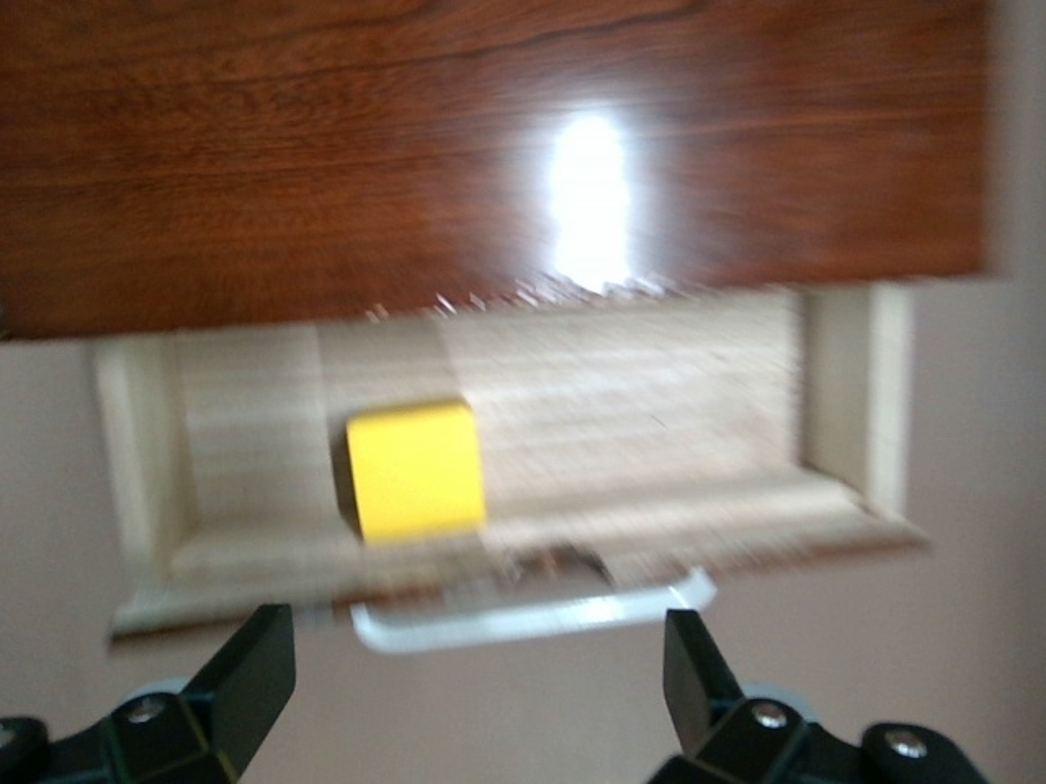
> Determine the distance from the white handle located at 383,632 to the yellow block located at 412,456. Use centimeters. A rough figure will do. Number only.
8
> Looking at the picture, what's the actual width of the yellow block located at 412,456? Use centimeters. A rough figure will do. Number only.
5
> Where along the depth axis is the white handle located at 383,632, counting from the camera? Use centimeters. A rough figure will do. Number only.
28
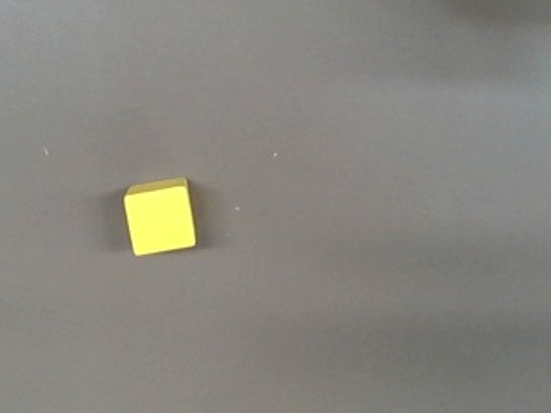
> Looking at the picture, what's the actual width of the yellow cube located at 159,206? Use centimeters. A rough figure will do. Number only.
5
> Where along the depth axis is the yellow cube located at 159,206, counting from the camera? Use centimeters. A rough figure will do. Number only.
53
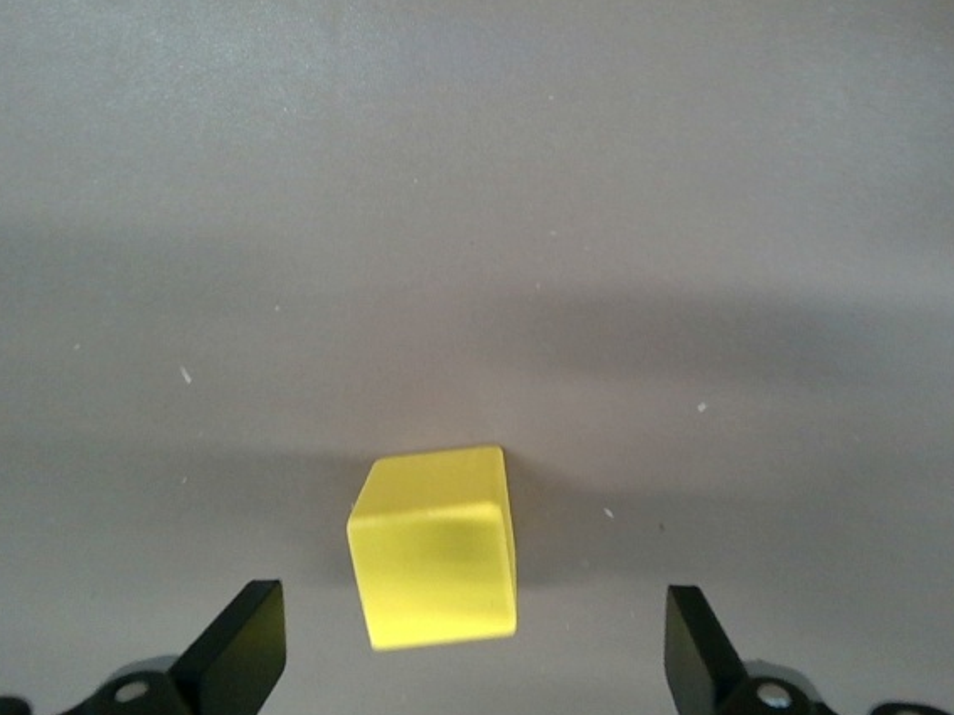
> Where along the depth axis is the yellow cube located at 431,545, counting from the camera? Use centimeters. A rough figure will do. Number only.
21
